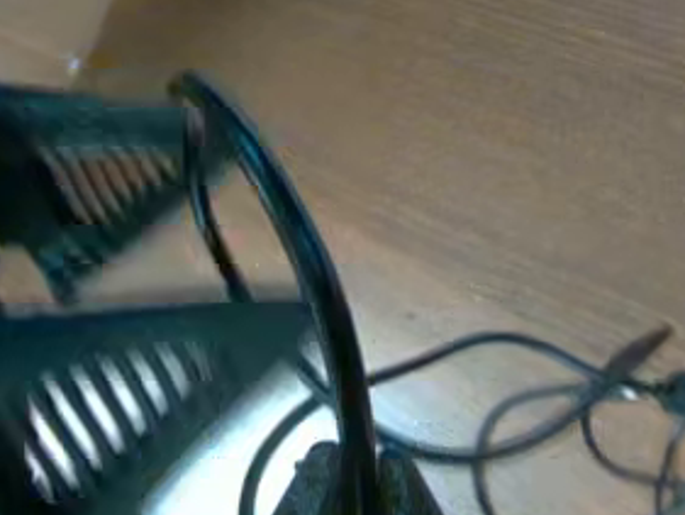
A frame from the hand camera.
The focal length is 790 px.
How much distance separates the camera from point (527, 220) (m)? 0.515
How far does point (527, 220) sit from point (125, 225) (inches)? 13.4
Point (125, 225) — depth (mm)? 229
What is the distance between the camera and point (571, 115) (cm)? 50.9
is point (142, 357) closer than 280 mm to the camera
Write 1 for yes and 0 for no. 1
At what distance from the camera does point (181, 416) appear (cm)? 14.2
